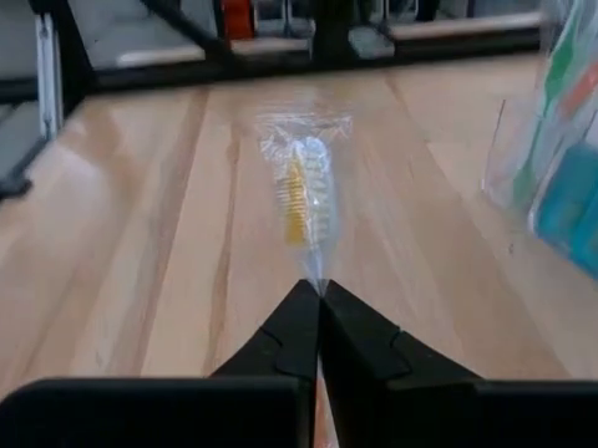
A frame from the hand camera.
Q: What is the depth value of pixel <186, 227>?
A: roughly 0.329m
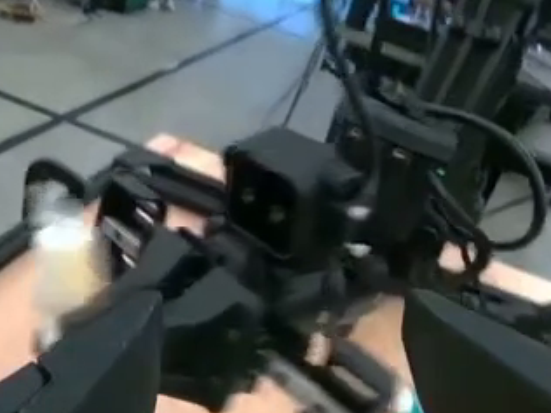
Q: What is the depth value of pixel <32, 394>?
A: roughly 0.064m
